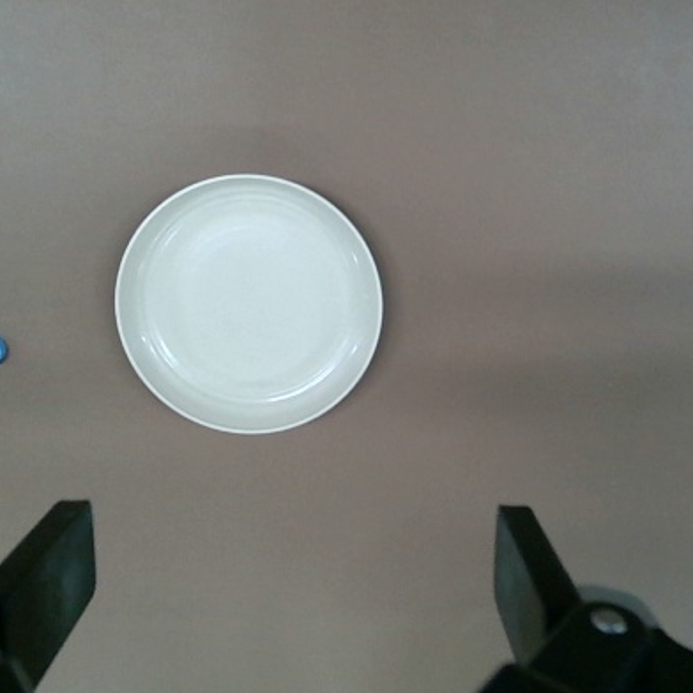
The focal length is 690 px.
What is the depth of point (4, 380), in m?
0.54
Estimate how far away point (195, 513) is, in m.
0.57
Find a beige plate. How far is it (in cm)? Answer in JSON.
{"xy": [248, 301], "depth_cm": 52.6}
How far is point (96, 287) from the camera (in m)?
0.53
